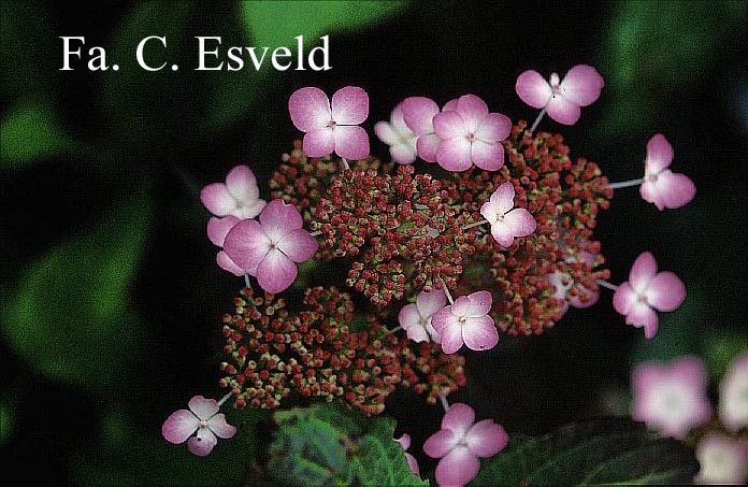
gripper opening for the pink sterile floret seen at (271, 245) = 2.5 cm
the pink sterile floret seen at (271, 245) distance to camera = 44.4 cm
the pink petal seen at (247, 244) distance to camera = 44.6 cm
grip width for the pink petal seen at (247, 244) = 1.6 cm
